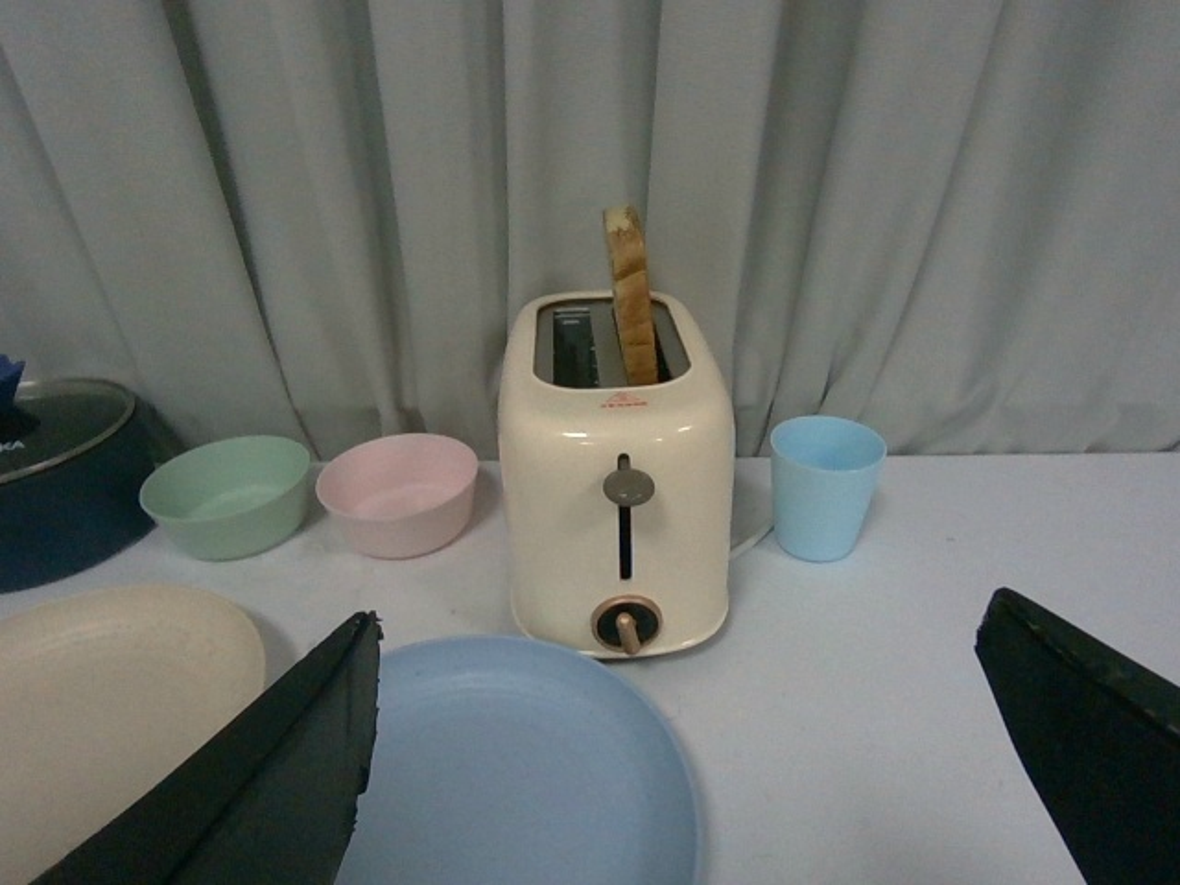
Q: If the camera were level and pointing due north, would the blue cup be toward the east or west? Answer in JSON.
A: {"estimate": "east"}
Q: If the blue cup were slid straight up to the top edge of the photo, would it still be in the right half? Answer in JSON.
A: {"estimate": "yes"}
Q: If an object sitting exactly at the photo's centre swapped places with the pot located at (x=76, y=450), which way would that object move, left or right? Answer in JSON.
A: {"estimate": "left"}
